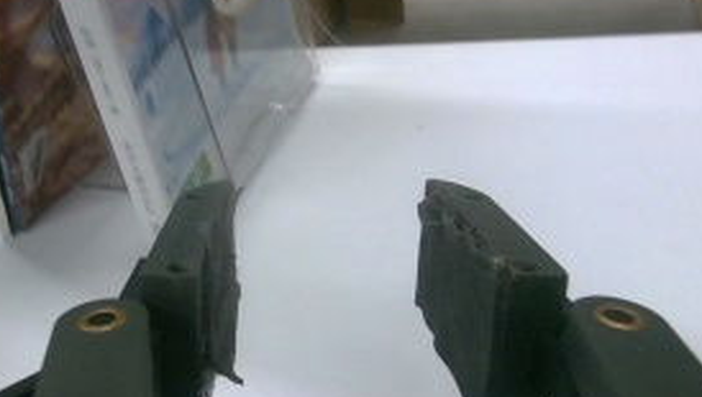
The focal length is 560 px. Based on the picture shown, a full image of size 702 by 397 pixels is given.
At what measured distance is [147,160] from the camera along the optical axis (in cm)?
24.3

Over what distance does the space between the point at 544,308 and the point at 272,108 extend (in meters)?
0.300

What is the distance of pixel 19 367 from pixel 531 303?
0.804ft

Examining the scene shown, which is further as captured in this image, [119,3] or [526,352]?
[119,3]

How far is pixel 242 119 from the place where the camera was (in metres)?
0.322

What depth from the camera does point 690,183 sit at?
26.7 cm

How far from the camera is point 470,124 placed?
0.328 metres

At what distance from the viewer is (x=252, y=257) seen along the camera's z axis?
0.889 ft

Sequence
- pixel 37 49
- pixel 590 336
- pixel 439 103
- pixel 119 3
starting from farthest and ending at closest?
pixel 439 103, pixel 37 49, pixel 119 3, pixel 590 336

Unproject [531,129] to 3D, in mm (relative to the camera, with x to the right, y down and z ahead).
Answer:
(96, -38, 316)

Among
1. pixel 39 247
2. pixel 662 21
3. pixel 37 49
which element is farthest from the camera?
pixel 662 21

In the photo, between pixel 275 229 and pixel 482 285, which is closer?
pixel 482 285

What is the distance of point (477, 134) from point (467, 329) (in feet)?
0.807

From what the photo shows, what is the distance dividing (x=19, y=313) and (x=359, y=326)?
174 millimetres

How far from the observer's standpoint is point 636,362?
0.213 feet

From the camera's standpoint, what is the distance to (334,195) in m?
0.297

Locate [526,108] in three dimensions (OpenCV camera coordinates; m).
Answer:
(0.098, -0.051, 0.331)

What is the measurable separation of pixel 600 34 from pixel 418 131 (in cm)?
164.2

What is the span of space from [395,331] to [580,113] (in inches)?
6.78

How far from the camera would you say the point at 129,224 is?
12.09 inches

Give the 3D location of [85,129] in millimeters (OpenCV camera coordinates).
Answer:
(-168, -44, 334)

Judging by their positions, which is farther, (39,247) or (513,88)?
(513,88)

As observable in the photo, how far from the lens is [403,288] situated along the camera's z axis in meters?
0.243
